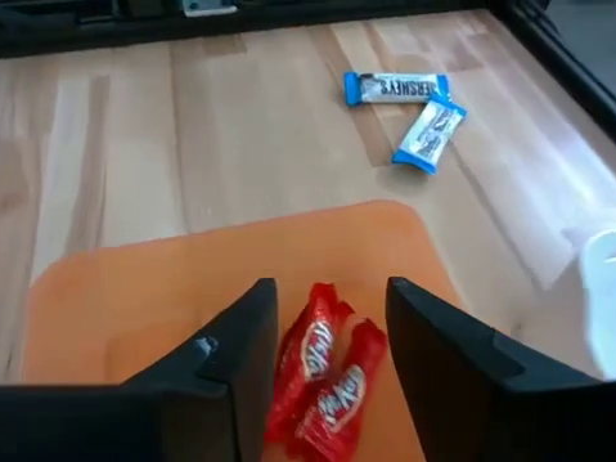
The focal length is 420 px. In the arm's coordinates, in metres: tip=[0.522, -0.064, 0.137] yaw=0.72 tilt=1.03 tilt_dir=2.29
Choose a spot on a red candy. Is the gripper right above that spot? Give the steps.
Red candy: at (306, 349)
Where the gripper would land: (324, 413)
Error right in the image ≈ -0.009 m
Error up in the image ≈ 0.029 m
Image right, in the arm's axes = (cos(yaw), sin(yaw)) = (cos(0.72), sin(0.72)) = (0.752, 0.659)
Image up, in the arm's axes = (-sin(yaw), cos(yaw)) = (-0.659, 0.752)
Move = error right * image right + error up * image up = -0.009 * (0.752, 0.659) + 0.029 * (-0.659, 0.752) = (-0.026, 0.016) m
Goal = tip + move = (0.522, -0.064) + (-0.026, 0.016) = (0.496, -0.048) m
Length of the move = sqrt((-0.026)^2 + 0.016^2) = 0.031 m
Lined up (within 0.02 m)? 0.031 >= 0.02, so no
